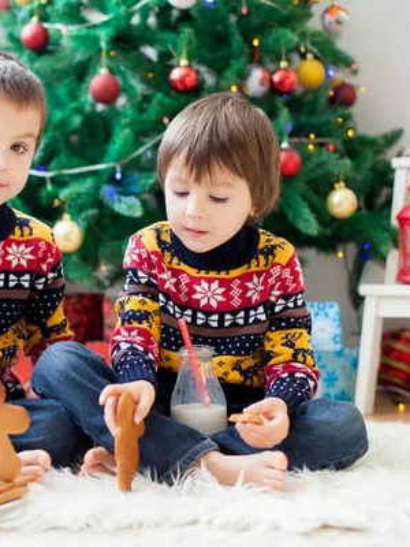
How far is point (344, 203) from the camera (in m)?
1.977
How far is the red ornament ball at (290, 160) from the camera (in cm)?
185.6
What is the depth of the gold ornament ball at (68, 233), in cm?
194.8
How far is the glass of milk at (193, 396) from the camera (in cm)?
116.0
